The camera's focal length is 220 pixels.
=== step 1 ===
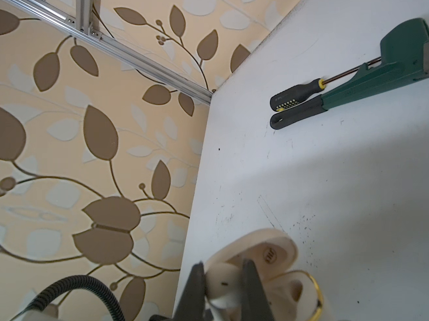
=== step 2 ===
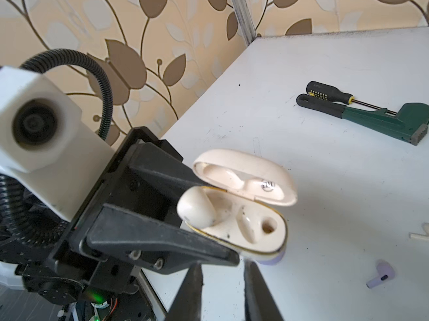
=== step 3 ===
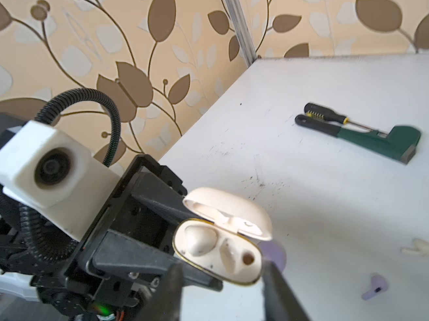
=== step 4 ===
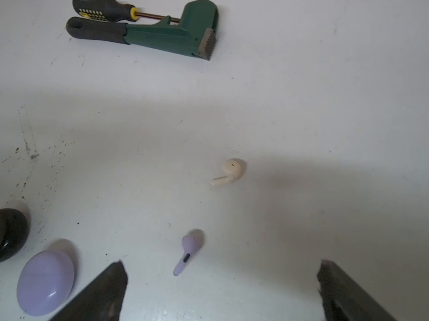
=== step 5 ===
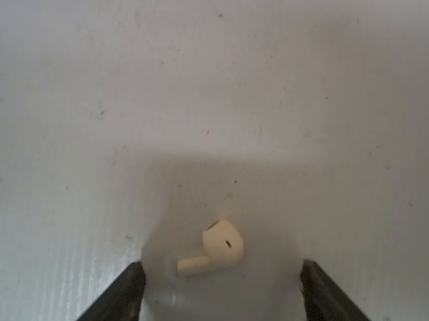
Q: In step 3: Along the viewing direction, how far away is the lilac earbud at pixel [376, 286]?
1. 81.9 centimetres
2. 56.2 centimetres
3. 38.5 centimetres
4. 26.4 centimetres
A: 4
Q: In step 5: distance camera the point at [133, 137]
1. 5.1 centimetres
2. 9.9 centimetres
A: 2
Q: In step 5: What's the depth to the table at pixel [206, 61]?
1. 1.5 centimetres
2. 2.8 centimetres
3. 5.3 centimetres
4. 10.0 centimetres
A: 4
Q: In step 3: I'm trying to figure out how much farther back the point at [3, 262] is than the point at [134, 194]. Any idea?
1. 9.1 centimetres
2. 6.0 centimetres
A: 1
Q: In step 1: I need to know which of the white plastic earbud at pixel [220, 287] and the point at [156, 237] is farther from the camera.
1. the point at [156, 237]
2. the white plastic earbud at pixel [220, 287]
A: 1
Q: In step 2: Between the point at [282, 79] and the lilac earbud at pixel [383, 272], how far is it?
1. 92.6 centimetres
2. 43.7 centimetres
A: 2
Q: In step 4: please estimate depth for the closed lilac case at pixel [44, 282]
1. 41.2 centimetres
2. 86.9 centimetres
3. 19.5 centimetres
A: 3
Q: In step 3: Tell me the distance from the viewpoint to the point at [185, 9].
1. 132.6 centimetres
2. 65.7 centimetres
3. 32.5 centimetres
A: 2
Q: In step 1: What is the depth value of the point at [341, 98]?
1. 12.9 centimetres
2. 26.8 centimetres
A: 2
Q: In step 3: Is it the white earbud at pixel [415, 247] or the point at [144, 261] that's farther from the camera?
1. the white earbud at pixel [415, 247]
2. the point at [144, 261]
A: 1
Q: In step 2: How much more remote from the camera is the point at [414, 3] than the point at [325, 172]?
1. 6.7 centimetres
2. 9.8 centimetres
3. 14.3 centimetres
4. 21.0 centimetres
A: 2
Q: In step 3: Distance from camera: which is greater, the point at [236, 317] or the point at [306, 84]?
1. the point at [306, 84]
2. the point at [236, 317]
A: 1
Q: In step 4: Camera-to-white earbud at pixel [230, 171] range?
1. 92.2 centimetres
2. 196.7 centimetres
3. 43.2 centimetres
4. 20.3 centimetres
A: 4
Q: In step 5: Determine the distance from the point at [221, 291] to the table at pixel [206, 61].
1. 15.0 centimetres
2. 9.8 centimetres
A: 2
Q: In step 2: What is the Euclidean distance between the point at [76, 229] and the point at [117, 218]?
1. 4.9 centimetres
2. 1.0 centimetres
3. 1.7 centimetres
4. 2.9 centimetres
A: 4
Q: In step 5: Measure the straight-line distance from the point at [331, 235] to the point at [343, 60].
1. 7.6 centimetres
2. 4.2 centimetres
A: 1
